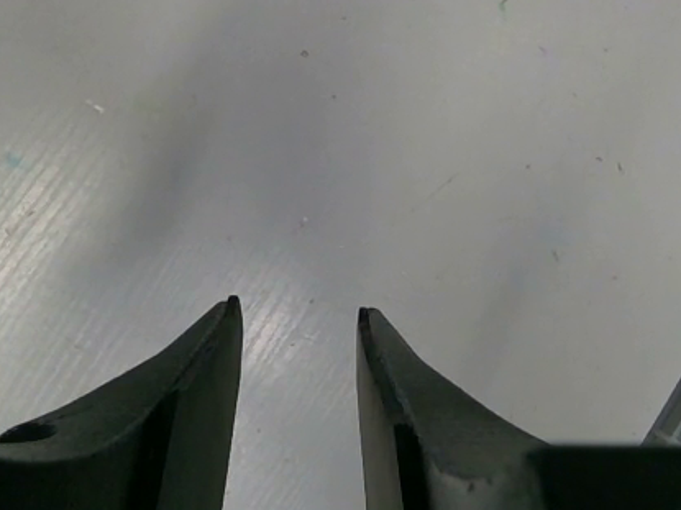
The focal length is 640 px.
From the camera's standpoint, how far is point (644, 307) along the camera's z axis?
0.36 metres

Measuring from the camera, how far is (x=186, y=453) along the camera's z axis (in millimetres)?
92

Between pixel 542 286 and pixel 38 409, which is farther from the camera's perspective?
pixel 542 286

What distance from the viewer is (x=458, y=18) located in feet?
0.99

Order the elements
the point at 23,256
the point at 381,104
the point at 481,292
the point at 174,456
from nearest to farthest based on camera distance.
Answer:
the point at 174,456 < the point at 23,256 < the point at 381,104 < the point at 481,292

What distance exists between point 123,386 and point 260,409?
21.0cm

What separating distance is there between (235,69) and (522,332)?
0.19 m

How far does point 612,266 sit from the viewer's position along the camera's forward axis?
0.35 m

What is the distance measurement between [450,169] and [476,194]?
0.75 inches

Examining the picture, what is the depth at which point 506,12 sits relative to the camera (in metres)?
0.31

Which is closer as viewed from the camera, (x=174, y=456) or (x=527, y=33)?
(x=174, y=456)

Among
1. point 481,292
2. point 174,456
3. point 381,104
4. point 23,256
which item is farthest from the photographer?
point 481,292

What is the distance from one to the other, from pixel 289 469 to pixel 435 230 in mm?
134

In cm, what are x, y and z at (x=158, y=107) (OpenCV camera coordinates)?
(-7.6, -6.2, 26.5)

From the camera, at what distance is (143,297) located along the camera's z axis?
0.27 m

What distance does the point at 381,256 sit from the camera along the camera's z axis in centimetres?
30.5

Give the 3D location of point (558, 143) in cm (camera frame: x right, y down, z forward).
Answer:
(11.1, -5.7, 32.8)

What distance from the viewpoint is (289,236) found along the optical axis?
29.0 cm

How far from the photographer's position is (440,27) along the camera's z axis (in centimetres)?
30.0

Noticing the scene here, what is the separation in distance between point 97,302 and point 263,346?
7.5 cm

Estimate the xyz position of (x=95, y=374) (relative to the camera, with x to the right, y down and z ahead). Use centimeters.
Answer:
(-10.4, 5.1, 27.2)

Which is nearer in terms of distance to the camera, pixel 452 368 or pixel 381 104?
pixel 381 104

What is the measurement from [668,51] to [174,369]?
33.9 centimetres
